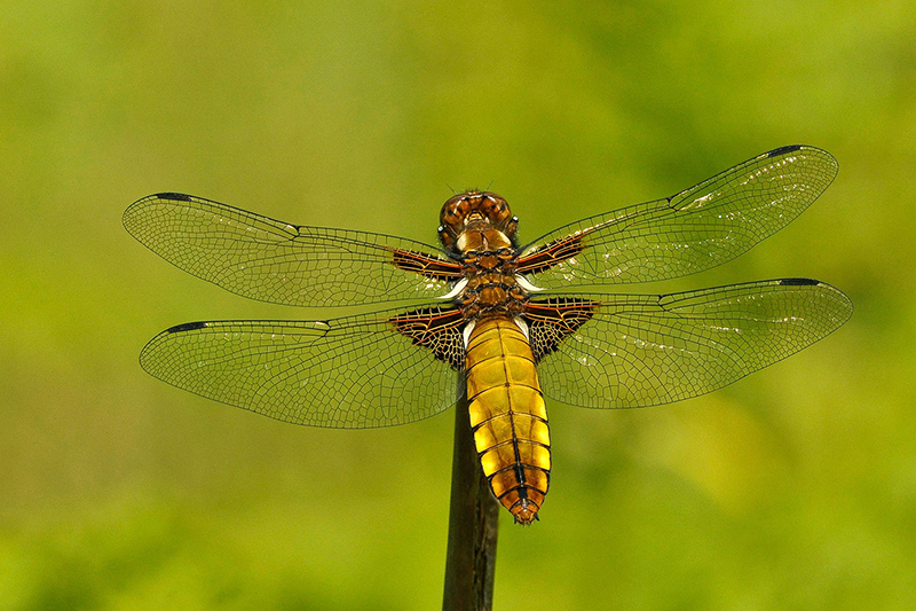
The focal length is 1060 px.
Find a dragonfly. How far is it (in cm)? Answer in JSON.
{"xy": [490, 312], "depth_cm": 10.1}
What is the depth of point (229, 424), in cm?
13.8
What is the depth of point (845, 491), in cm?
13.0
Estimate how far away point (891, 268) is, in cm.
14.1
